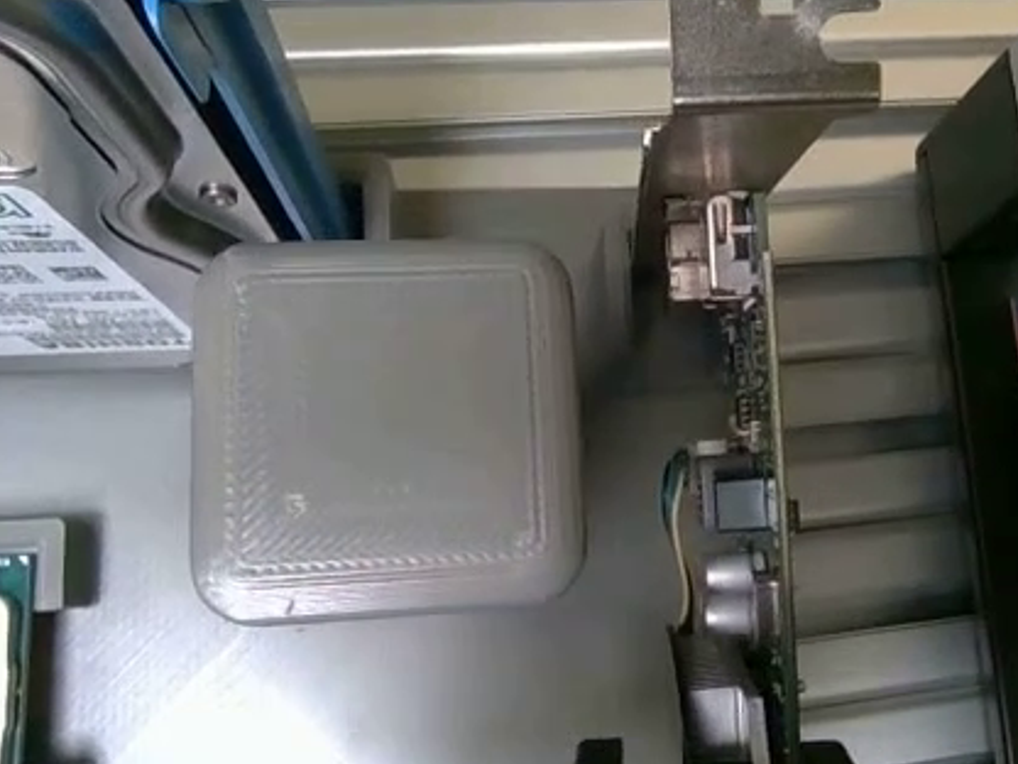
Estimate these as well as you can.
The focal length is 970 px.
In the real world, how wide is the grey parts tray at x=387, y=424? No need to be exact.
Around 1 inch.
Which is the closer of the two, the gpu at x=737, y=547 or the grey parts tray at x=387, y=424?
The grey parts tray.
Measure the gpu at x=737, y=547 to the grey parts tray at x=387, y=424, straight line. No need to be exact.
Around 3 inches.
